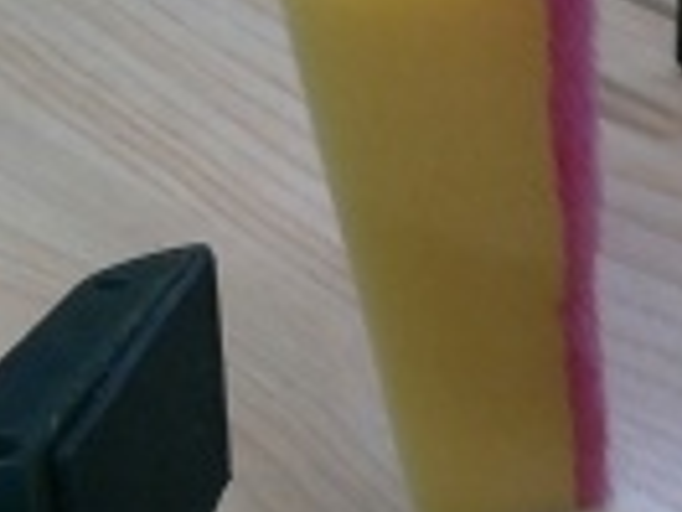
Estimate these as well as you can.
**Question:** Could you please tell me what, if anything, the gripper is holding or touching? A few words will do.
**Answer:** Nothing that can be seen

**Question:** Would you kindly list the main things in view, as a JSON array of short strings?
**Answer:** ["black gripper finger", "yellow sponge-like block with a pink layer", "light wood-grain surface"]

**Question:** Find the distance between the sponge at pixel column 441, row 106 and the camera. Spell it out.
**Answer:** Eleven centimetres.

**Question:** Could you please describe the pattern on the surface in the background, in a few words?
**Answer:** Light wood grain with darker streaks

